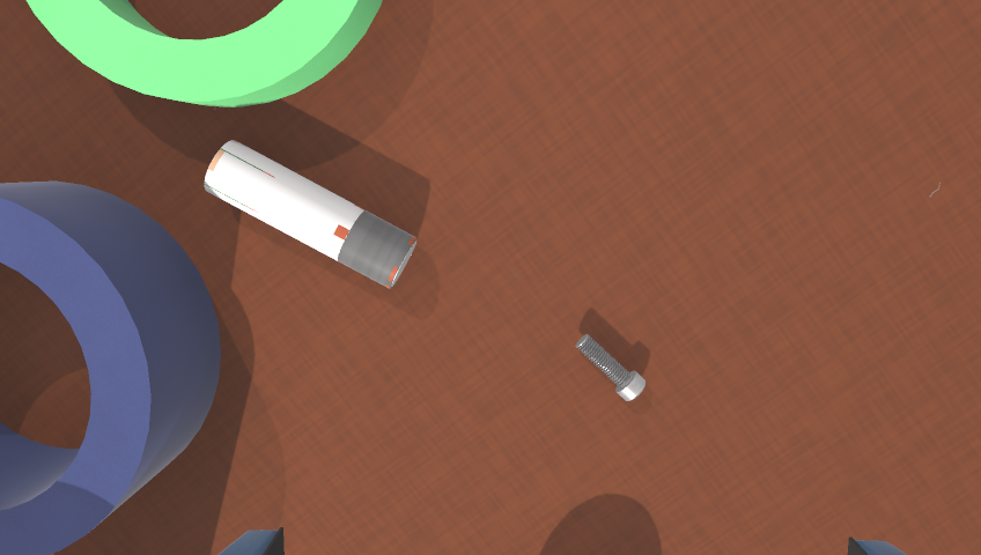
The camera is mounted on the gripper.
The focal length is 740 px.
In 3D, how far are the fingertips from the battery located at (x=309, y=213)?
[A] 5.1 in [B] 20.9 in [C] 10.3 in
A
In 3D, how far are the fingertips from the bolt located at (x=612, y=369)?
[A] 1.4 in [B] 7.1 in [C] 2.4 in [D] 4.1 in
D
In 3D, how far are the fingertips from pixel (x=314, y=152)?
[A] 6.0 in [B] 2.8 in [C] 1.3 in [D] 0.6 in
A
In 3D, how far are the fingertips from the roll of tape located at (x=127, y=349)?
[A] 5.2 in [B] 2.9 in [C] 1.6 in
A
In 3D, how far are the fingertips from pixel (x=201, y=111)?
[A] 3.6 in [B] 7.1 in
B
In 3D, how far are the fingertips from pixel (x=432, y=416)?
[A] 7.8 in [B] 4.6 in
B
